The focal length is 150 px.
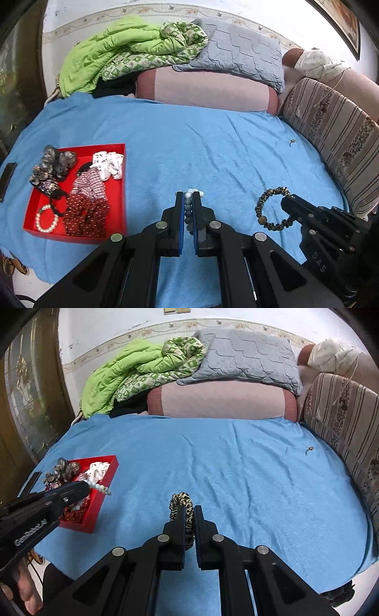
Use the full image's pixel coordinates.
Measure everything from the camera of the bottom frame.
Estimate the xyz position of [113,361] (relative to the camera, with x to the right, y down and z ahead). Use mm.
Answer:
(-459, -686, 620)

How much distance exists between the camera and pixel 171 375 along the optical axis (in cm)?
59.9

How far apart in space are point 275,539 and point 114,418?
838mm

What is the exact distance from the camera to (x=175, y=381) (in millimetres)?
623

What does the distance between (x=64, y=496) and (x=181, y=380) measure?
69.2 centimetres

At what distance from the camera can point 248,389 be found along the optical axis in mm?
571

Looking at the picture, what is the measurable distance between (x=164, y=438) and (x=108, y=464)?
0.730 feet

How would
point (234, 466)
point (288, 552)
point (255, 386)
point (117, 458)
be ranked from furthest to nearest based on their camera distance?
point (255, 386), point (117, 458), point (234, 466), point (288, 552)

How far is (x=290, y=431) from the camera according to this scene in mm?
503

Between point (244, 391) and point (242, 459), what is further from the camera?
point (244, 391)

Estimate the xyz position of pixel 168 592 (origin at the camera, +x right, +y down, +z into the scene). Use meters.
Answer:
(-0.028, 0.183, 0.162)

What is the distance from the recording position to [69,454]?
47.1cm

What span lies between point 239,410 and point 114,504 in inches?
25.12

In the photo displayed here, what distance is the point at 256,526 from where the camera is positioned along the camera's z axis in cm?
23.6

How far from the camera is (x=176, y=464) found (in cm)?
39.6

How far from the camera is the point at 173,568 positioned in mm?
65

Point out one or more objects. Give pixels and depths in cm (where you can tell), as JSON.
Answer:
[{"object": "leopard-print scrunchie", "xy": [182, 497], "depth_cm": 12.8}, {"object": "bracelet", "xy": [100, 486]}, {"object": "red box", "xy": [94, 516], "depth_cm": 25.9}]

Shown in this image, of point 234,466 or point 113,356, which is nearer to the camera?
point 234,466
